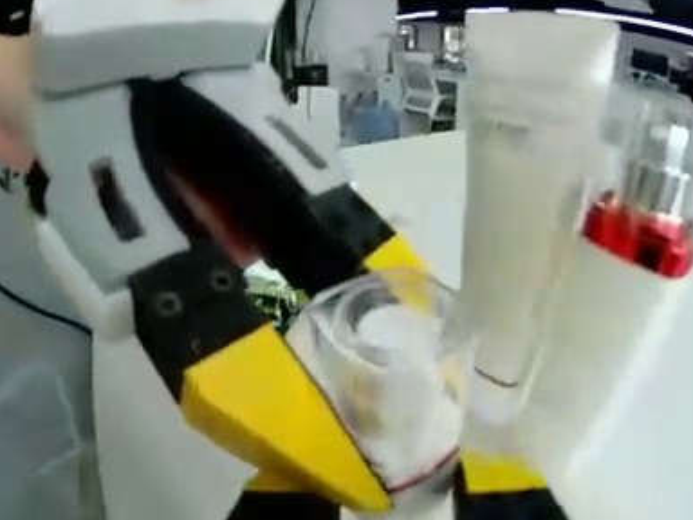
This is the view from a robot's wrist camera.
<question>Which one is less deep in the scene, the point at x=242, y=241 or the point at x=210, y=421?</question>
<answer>the point at x=210, y=421</answer>
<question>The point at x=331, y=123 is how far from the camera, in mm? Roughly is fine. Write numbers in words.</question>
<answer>two thousand two hundred three millimetres</answer>
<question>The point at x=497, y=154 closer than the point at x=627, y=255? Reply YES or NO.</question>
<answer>NO</answer>
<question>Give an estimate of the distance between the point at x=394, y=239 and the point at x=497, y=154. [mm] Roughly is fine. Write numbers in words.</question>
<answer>fifty-three millimetres</answer>
